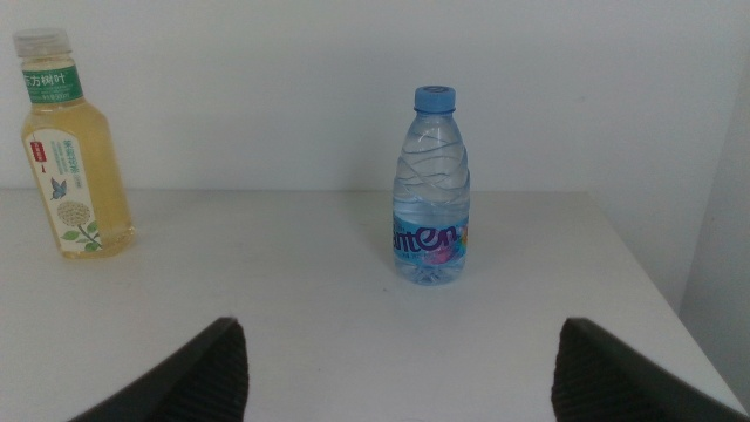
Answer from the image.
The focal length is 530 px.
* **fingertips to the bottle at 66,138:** 44 centimeters
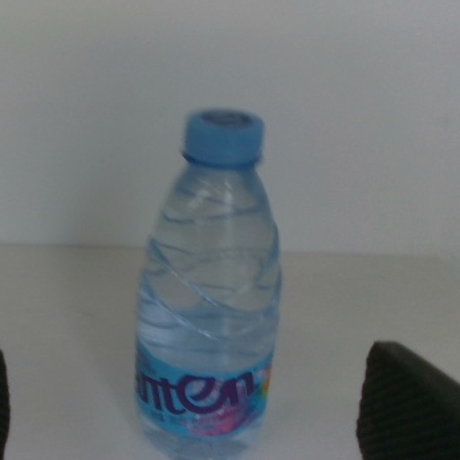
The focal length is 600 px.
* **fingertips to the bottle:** 13 centimeters
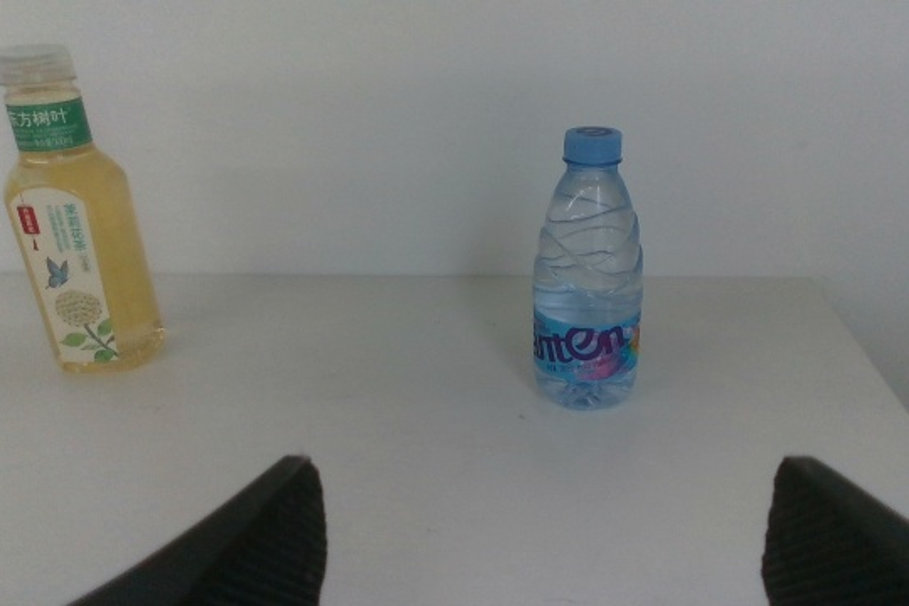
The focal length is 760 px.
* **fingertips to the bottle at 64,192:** 44 centimeters
